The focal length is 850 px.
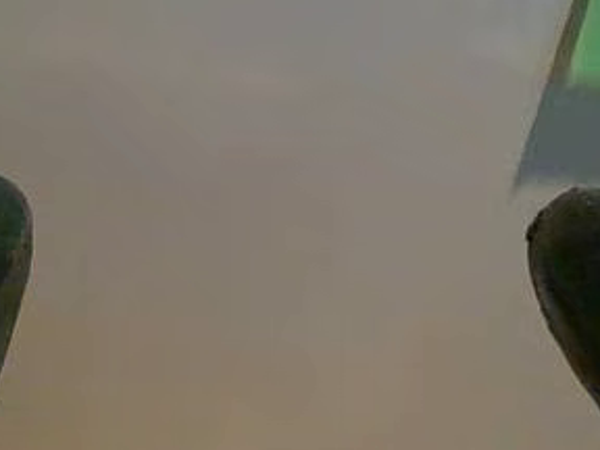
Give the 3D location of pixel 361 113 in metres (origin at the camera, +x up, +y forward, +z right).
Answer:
(0.061, 0.464, 0.033)

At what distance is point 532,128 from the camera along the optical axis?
46.5 centimetres

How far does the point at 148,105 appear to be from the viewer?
0.47 m

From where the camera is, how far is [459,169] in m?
0.49

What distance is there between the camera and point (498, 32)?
42.0 centimetres

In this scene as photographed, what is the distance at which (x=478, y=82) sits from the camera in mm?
444

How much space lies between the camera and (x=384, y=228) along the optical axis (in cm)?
52.9

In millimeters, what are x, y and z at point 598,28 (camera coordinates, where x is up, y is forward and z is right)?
(94, 412, 142)

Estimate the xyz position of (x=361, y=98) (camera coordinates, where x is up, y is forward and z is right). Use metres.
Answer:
(0.068, 0.457, 0.032)

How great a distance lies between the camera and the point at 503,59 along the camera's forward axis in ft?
1.42

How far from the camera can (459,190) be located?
503mm

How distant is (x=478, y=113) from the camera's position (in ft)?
1.51
